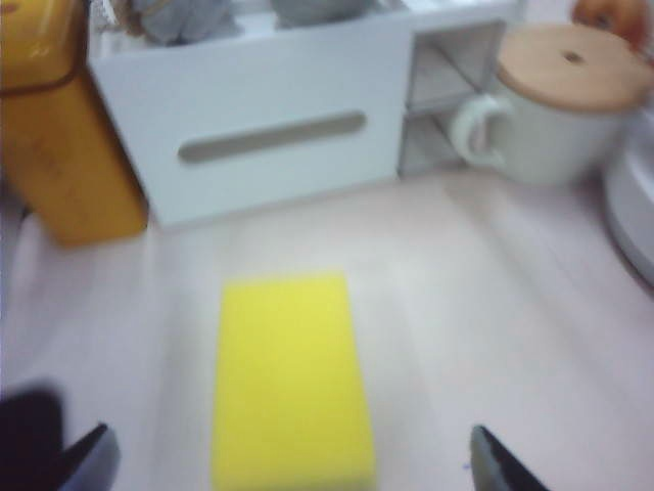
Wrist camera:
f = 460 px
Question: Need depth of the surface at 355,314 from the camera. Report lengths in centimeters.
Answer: 27.1 cm

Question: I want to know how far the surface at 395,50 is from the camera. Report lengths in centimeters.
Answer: 26.7 cm

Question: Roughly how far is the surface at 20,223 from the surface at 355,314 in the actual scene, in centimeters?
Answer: 23.6 cm

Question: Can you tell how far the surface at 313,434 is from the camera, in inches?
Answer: 7.7 in

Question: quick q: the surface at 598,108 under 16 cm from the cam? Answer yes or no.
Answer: No

